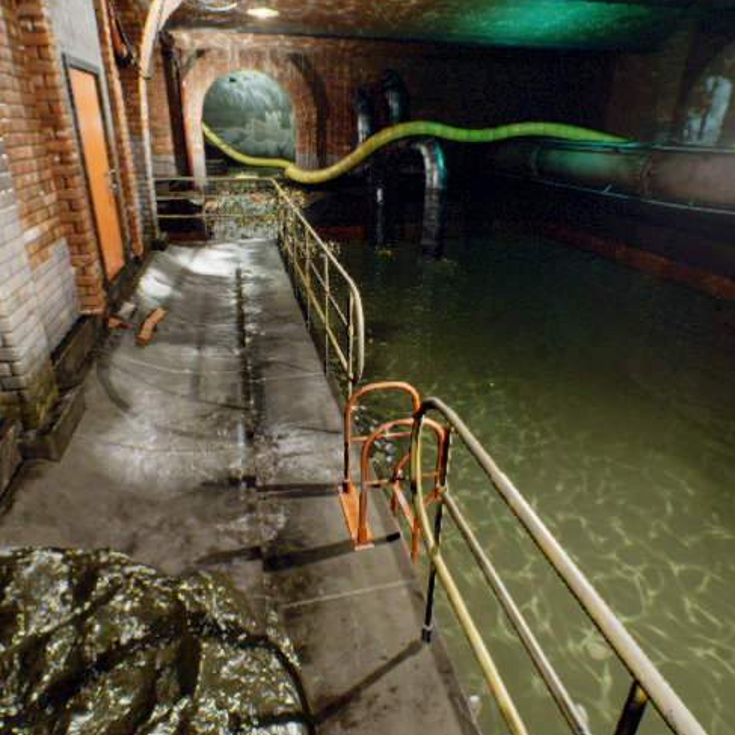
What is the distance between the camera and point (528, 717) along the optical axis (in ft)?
23.8

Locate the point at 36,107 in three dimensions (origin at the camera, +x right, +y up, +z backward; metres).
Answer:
(-2.60, 2.04, -3.52)

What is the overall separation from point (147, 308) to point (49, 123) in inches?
88.4

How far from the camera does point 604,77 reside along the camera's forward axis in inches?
638

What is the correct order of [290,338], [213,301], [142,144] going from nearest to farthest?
[290,338]
[213,301]
[142,144]

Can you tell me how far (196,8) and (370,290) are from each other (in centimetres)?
872

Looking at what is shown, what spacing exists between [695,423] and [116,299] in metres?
13.0

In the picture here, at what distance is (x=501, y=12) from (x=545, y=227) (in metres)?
7.98

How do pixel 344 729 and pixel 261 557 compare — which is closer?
pixel 344 729

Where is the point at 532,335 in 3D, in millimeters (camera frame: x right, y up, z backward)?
(5890, 1223, -17624)

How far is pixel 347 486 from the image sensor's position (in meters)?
3.39

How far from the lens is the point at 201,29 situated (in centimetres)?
997

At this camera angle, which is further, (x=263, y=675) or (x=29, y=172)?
(x=29, y=172)

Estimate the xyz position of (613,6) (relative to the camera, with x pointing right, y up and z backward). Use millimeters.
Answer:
(5278, 7779, -9899)

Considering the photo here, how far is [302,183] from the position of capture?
16600 mm

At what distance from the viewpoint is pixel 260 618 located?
2483 millimetres

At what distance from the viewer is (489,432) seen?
534 inches

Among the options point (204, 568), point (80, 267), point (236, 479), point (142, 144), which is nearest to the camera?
point (204, 568)

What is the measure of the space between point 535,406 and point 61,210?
13146mm

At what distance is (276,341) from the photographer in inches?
221

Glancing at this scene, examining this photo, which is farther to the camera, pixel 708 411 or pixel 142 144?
pixel 708 411

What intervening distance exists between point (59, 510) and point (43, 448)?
44cm

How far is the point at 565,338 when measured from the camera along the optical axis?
16.6 metres
